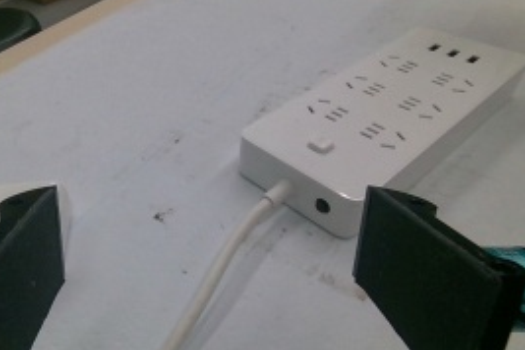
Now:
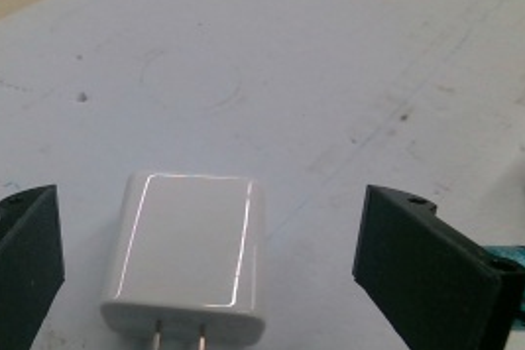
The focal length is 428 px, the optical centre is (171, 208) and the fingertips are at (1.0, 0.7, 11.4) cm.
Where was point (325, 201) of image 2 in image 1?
[118, 195]
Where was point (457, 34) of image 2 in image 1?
[221, 87]
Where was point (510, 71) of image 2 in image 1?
[248, 106]
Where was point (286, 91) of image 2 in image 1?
[106, 135]
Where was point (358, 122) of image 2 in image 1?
[148, 147]
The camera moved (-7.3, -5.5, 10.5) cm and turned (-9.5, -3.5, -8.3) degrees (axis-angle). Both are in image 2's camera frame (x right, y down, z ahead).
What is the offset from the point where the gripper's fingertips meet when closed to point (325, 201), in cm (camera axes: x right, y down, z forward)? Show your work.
In image 1: (118, 195)
Lens distortion: small
With the camera's turn undone = (118, 195) rotated by (9.5, 3.5, 8.3) degrees = (151, 118)
Shift in x = 151 - 325 = -174 px
Pixels from centre = 151 - 171 = -20 px
Depth = (focal length × move right - pixels from centre × move ahead) / shift = (428 × (-7.3) - (-20) × 10.5) / (-174) = (-3124.4 - (-210)) / (-174) = -2914.4 / (-174) = 16.7 cm
Right of the camera = (x - centre x) × depth / focal length = (325 - 171) × 16.7 / 428 = 6.0 cm
Down from the camera = (y - centre y) × depth / focal length = (201 - 208) × 16.7 / 428 = -0.3 cm
Offset = (right, down, depth) - fingertips = (6.0, -0.3, 16.7) - (1.0, 0.7, 11.4) = (5.0, -1.0, 5.3) cm
Would closing now pinch that exact spot? no
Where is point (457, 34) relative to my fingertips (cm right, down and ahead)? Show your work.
In image 1: (221, 87)
Lens distortion: small
With the camera's turn undone = (221, 87) rotated by (9.5, 3.5, 8.3) degrees = (275, 16)
Shift in x = 275 - 457 = -182 px
Pixels from centre = 275 - 171 = 104 px
Depth = (focal length × move right - pixels from centre × move ahead) / shift = (428 × (-7.3) - 104 × 10.5) / (-182) = (-3124.4 - 1092) / (-182) = -4216.4 / (-182) = 23.2 cm
Right of the camera ≈ 15.7 cm
Down from the camera ≈ -9.5 cm
Offset = (right, down, depth) - fingertips = (15.7, -9.5, 23.2) - (1.0, 0.7, 11.4) = (14.7, -10.2, 11.8) cm
Would closing now pinch that exact spot? no
